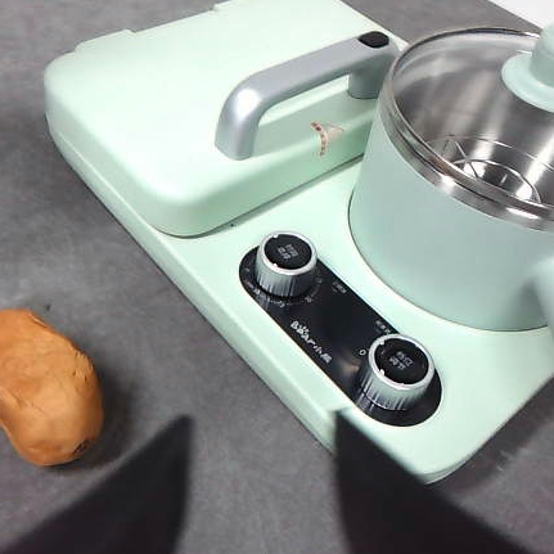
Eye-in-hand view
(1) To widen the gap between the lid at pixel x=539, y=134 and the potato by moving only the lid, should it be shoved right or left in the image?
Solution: right
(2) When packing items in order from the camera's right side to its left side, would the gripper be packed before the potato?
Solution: yes
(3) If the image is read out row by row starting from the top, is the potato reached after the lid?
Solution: yes
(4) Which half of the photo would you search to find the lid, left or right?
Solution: right
